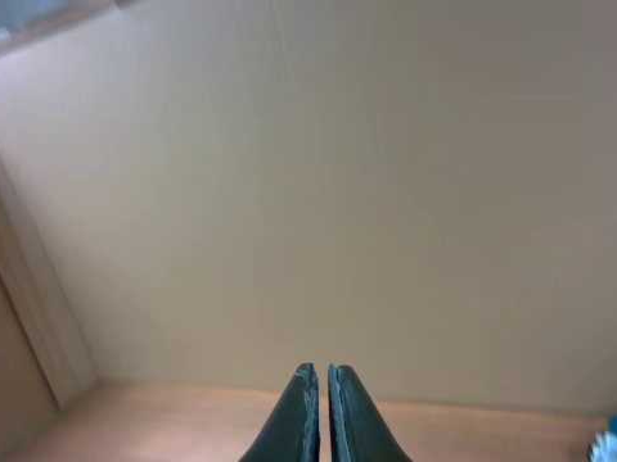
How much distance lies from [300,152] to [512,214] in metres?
0.311

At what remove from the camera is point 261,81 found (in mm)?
604

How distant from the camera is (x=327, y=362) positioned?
0.785 metres

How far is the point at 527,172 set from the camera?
19.95 inches

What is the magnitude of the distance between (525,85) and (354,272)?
0.362 meters

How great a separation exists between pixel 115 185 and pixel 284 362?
473 millimetres

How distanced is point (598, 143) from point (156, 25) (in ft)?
2.060

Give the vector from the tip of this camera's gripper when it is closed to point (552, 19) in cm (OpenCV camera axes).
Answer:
(25.7, -26.3, 33.6)

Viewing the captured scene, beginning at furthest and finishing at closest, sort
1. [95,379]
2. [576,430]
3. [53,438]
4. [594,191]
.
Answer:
1. [95,379]
2. [53,438]
3. [576,430]
4. [594,191]

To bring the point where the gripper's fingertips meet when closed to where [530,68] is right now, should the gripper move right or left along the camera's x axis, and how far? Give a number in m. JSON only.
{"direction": "right", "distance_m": 0.248}

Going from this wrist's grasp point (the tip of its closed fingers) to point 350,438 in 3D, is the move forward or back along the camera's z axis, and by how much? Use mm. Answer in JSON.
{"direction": "back", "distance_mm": 34}

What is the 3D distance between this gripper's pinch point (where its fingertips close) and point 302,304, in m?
0.661

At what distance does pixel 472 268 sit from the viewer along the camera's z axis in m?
0.593

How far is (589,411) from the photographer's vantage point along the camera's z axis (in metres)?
0.615

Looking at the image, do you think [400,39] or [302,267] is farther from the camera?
[302,267]

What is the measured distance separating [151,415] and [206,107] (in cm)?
66.3

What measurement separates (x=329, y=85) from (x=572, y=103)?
0.978 feet

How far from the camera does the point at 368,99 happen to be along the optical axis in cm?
55.1

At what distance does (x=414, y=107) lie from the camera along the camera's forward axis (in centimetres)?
53.0

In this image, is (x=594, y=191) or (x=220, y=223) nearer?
(x=594, y=191)

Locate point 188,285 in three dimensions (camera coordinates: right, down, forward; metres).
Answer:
(-0.238, 0.109, 0.844)

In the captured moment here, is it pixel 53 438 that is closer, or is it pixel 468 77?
pixel 468 77

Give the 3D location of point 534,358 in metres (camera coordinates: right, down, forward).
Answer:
(0.345, 0.195, 0.615)

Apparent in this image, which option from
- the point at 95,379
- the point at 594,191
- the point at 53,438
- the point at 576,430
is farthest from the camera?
the point at 95,379

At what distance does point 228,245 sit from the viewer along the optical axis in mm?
759

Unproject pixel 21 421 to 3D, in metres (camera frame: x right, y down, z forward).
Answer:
(-0.640, 0.426, 0.960)

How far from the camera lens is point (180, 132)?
2.291 ft
